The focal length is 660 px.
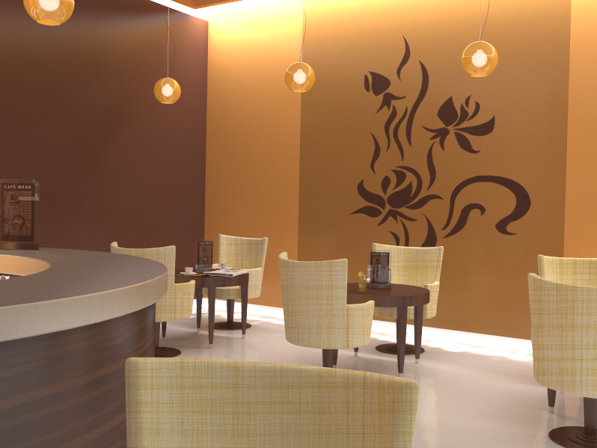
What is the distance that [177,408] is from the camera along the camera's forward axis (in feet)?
5.60

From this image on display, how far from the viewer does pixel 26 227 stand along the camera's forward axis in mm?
3930

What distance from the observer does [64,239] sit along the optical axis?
699 cm

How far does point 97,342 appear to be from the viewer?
90.7 inches

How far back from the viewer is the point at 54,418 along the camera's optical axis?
2.13 metres

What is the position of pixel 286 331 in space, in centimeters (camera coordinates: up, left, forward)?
(-82, 9, 507)

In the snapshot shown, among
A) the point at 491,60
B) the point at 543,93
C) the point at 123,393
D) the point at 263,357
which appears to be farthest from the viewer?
the point at 543,93

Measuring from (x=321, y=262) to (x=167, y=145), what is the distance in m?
4.17

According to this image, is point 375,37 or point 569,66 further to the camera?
point 375,37

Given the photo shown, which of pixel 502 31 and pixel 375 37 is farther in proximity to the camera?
pixel 375 37

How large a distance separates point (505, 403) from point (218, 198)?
5.03 metres

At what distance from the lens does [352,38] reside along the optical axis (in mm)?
7618

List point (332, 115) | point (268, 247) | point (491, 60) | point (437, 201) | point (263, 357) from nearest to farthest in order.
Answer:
point (491, 60) → point (263, 357) → point (437, 201) → point (332, 115) → point (268, 247)

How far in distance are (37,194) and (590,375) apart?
334cm

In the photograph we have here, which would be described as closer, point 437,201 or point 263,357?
point 263,357

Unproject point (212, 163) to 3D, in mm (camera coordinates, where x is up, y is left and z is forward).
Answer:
(807, 1148, 8842)

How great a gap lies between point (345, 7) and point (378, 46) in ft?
2.23

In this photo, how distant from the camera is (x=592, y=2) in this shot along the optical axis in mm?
6168

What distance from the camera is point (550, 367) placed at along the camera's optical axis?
3865 millimetres

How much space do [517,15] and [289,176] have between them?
318 centimetres

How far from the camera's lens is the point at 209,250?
6826mm

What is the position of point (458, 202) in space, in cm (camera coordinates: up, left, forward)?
(23, -168, 694)

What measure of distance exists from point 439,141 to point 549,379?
3633 millimetres
